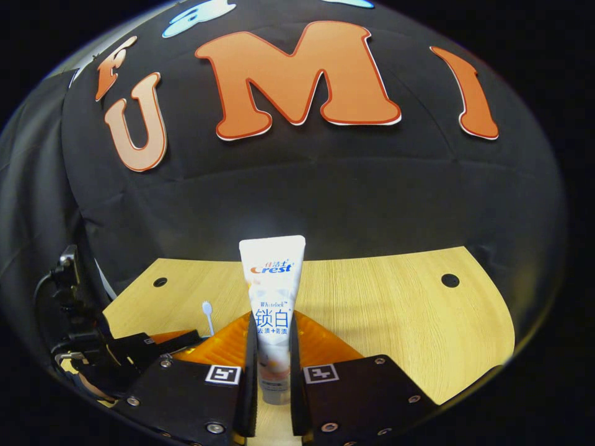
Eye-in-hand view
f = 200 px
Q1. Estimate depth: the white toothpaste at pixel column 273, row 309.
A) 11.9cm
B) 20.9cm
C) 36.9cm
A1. A)

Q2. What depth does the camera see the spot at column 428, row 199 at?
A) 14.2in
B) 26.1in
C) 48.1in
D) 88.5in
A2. A)

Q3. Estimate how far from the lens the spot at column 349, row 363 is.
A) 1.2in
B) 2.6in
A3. B)

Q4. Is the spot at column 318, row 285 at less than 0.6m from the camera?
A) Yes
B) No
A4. A)

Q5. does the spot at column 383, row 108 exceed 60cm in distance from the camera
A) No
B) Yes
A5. A)

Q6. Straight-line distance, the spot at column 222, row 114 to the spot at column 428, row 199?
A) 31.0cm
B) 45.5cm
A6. B)

